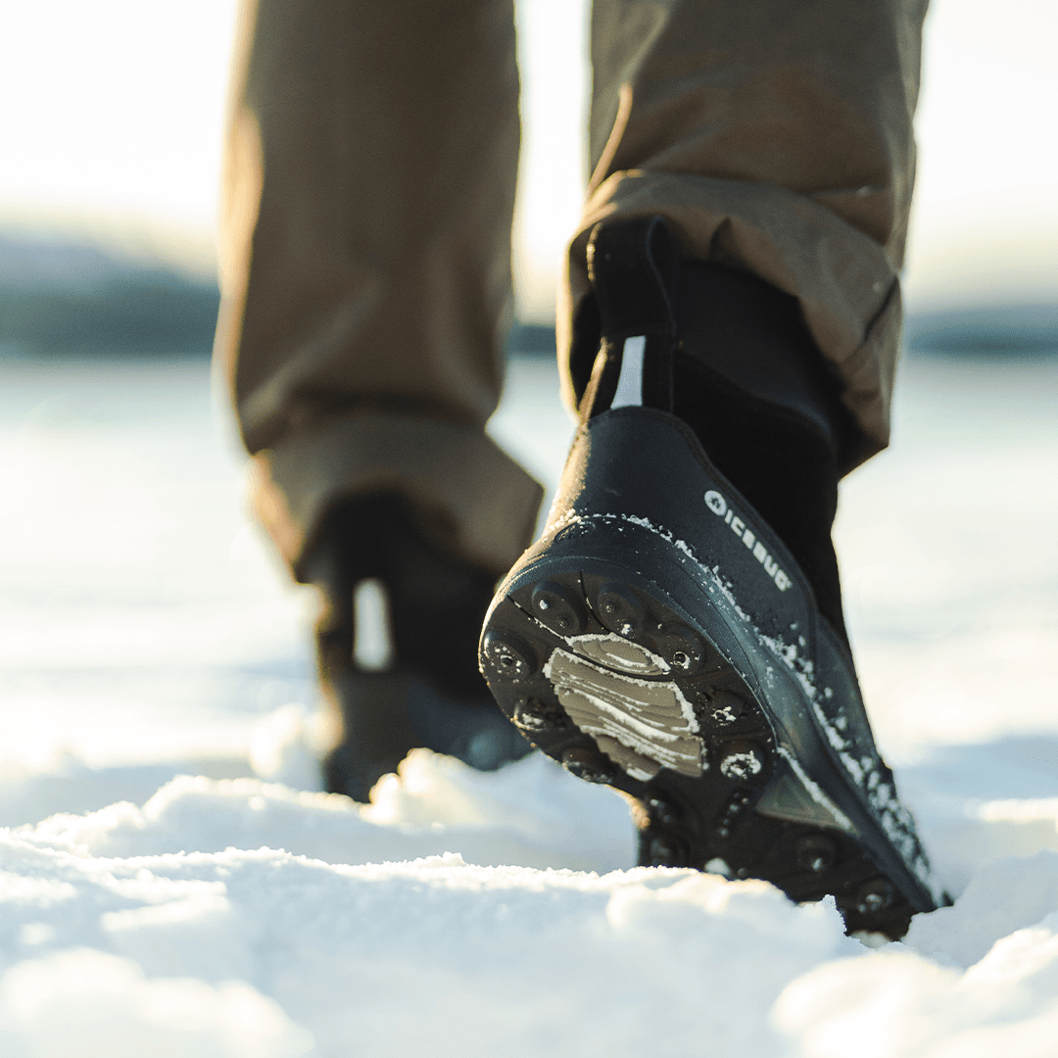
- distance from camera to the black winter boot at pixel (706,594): 0.62 m
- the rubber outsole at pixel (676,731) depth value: 0.64 m
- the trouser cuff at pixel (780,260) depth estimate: 0.68 m
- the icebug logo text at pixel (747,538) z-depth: 0.65 m
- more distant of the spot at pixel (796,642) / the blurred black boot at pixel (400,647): the blurred black boot at pixel (400,647)
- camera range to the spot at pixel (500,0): 1.01 m
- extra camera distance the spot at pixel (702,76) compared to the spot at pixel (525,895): 0.12 m
